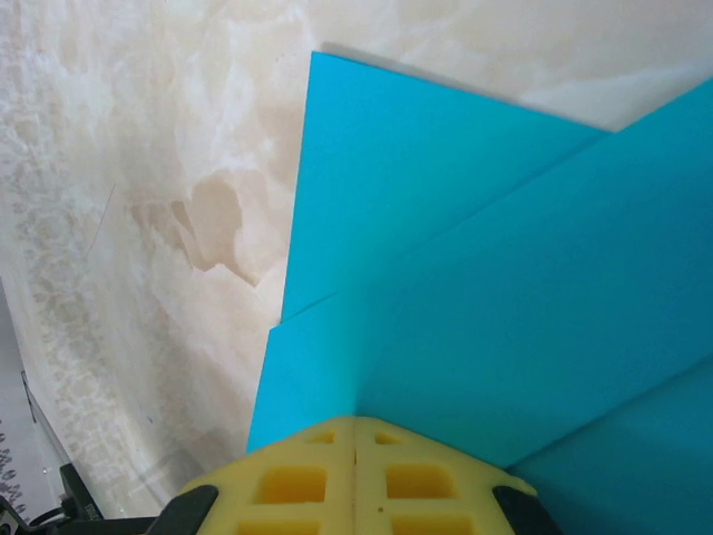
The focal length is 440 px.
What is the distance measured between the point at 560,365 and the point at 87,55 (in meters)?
0.181

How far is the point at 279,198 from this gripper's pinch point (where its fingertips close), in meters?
0.054

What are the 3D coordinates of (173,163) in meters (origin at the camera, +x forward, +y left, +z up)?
(0.127, 0.054, 0.032)

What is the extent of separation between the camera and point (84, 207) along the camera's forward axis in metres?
0.200

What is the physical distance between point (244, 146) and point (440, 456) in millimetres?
77

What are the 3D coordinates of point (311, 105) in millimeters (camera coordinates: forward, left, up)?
(81, 8, 31)

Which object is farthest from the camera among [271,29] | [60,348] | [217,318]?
[60,348]

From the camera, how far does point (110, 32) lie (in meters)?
0.138

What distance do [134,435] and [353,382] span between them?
188 mm

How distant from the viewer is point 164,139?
128mm

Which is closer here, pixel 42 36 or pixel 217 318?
pixel 217 318

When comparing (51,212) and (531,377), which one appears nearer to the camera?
(531,377)

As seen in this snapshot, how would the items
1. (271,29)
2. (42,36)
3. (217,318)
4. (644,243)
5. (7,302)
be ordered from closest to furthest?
1. (644,243)
2. (271,29)
3. (217,318)
4. (42,36)
5. (7,302)

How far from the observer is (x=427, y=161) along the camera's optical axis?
0.221 feet

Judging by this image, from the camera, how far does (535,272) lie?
0.060m

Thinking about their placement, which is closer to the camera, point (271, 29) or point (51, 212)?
point (271, 29)

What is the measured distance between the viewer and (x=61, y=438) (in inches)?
16.39

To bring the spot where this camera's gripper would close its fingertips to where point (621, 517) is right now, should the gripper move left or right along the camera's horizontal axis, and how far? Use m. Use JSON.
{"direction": "right", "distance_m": 0.036}

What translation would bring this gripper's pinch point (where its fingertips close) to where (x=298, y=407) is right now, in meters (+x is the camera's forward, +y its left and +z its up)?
(0.012, 0.015, 0.003)

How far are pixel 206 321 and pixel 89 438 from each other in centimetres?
26.0

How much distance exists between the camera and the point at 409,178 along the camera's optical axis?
0.070 meters

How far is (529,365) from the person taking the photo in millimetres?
64

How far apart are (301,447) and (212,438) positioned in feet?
0.302

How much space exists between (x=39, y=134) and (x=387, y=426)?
0.245 metres

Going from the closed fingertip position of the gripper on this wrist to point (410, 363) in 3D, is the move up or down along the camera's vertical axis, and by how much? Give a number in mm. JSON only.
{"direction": "up", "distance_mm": 19}

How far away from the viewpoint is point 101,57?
0.147 m

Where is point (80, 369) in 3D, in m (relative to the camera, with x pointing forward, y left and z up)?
(0.284, 0.180, -0.064)
